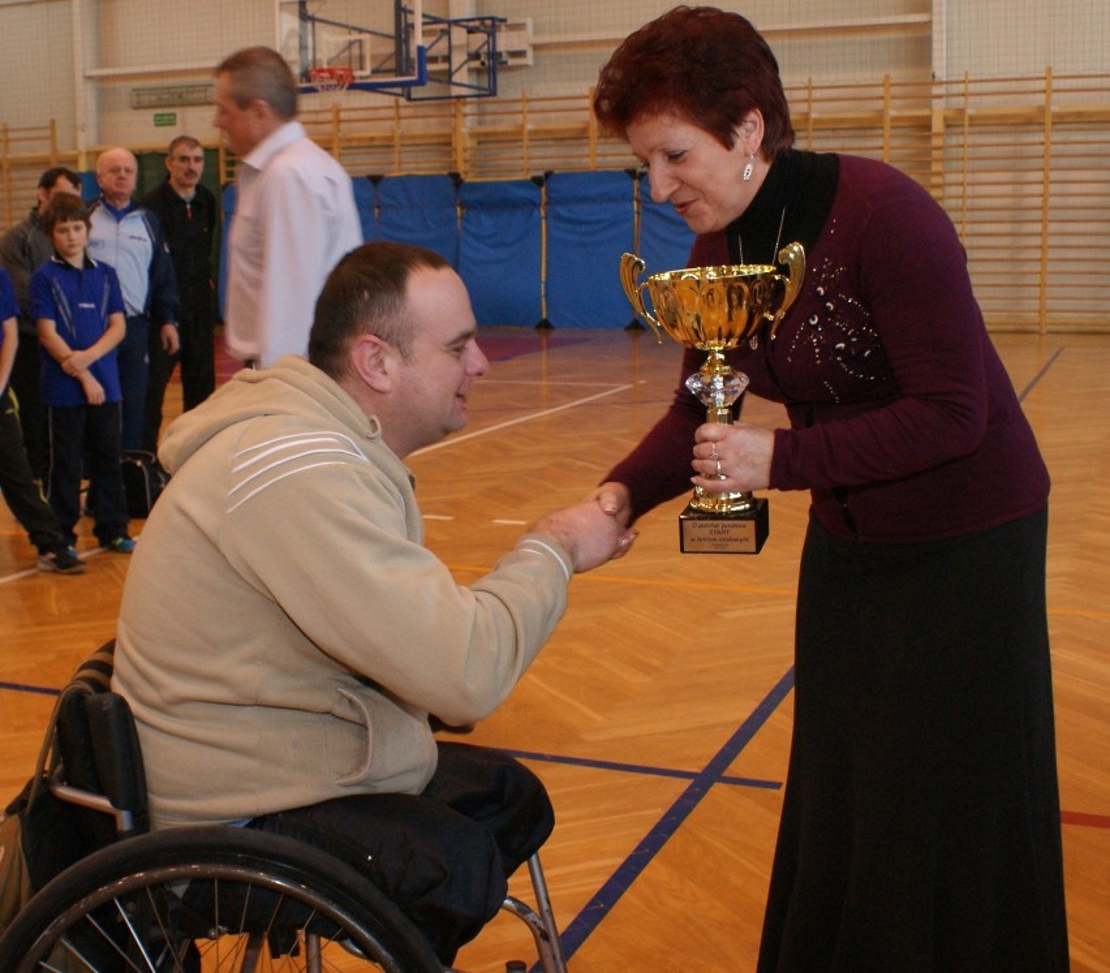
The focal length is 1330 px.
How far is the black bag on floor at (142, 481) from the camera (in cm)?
591.0
